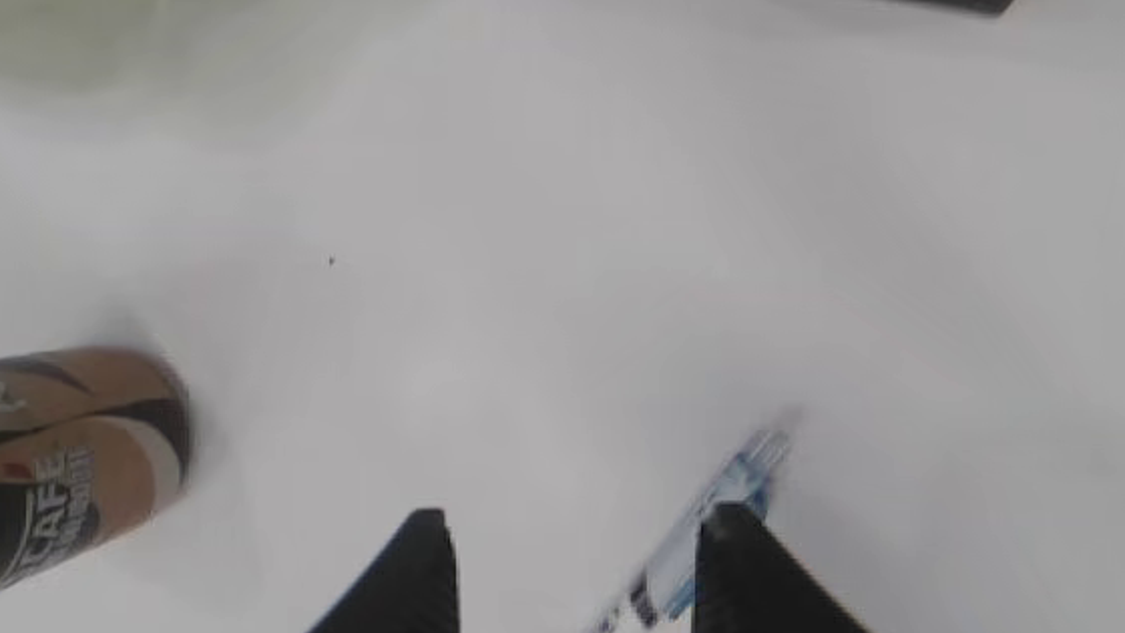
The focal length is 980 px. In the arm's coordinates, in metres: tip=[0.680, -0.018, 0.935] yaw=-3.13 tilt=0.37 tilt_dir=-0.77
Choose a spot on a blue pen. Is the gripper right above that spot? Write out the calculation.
Blue pen: pixel (637, 615)
Going straight down, the gripper lands at: (705, 335)
Gap right in the picture ≈ -0.015 m
Gap up in the picture ≈ -0.073 m
Picture right, in the arm's axes = (cos(yaw), sin(yaw)) = (cos(-3.13), sin(-3.13)) = (-1.000, -0.012)
Picture up, in the arm's axes = (-sin(yaw), cos(yaw)) = (0.012, -1.000)
Move = gap right × picture right + gap up × picture up = -0.015 × (-1.000, -0.012) + (-0.073) × (0.012, -1.000) = (0.014, 0.073) m
Target = tip + move = (0.680, -0.018) + (0.014, 0.073) = (0.694, 0.055) m
Distance to move = √(0.014² + 0.073²) = 0.074 m
Lined up (within 0.02 m)? 0.074 ≥ 0.02, so no
